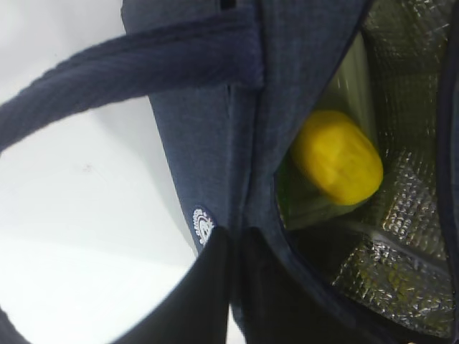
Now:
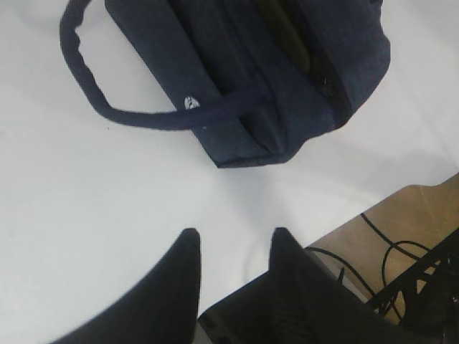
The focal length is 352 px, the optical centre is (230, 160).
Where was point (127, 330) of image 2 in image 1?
on the gripper
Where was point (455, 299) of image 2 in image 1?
out of view
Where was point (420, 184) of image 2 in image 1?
out of view
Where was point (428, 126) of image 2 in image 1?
out of view
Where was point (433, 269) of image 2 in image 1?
out of view
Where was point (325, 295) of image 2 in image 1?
on the gripper
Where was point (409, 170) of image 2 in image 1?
out of view
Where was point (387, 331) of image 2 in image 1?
on the gripper
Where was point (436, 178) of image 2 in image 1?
out of view
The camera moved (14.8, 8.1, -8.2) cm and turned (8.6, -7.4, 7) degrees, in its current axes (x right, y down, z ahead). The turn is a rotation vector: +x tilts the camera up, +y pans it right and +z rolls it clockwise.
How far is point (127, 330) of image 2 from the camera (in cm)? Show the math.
Match in image 1: it moves with the camera, so can't triangulate
Depth by eye ≈ 6.5 cm
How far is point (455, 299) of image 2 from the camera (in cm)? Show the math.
Match in image 1: out of view, so can't triangulate
Depth by eye ≈ 47.6 cm
